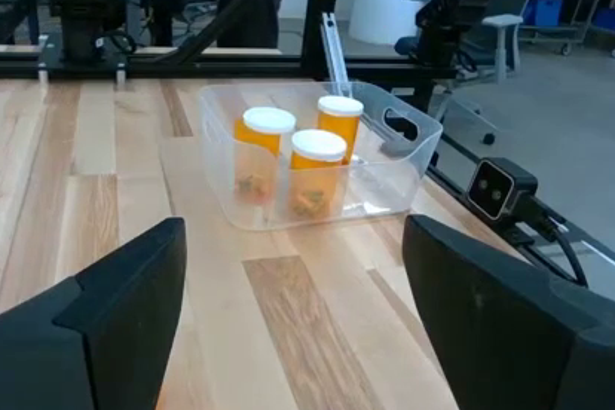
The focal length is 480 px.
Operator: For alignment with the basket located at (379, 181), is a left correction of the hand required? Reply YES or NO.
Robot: NO
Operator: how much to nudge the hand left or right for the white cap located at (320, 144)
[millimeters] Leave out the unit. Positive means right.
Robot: 41
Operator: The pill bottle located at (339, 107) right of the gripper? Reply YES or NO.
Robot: YES
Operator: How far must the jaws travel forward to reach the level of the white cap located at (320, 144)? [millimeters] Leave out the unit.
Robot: 279
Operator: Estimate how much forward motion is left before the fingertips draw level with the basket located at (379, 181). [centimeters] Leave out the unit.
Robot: 28.6
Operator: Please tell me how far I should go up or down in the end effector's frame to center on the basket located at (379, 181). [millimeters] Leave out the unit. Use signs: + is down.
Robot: 108
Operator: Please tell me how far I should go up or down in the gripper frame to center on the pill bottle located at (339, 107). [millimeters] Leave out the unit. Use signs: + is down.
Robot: 52
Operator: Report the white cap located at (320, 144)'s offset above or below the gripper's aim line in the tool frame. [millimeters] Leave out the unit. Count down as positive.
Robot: 72
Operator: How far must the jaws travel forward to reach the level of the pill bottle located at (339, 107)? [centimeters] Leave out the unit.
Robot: 32.4
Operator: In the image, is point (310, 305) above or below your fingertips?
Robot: below
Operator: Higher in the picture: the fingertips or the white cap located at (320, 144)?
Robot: the white cap located at (320, 144)
